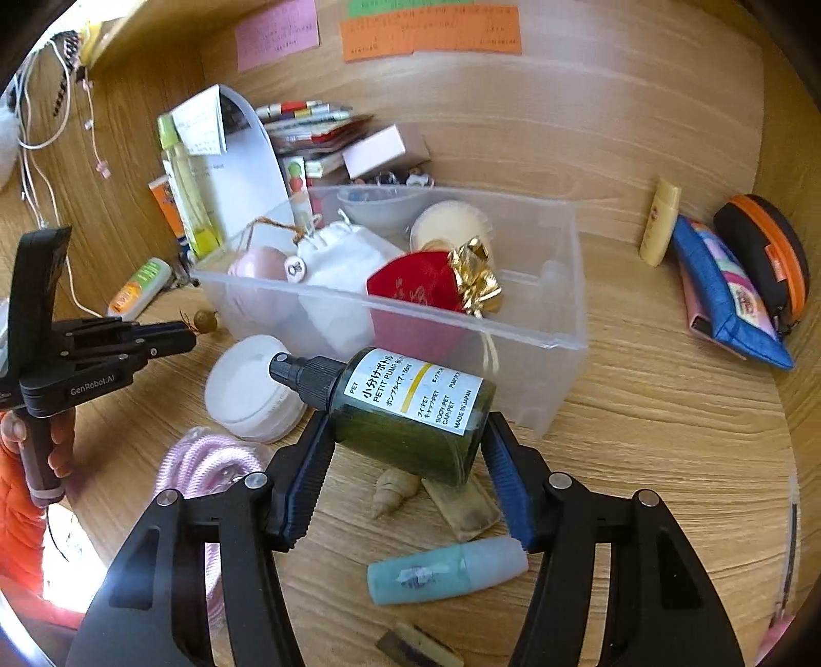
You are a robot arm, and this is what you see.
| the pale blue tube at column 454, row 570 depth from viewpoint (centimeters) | 10.9 |
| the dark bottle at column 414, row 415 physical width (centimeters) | 3.7 |
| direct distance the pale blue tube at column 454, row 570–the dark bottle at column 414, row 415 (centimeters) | 8.0 |
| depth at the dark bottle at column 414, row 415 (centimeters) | 9.3 |
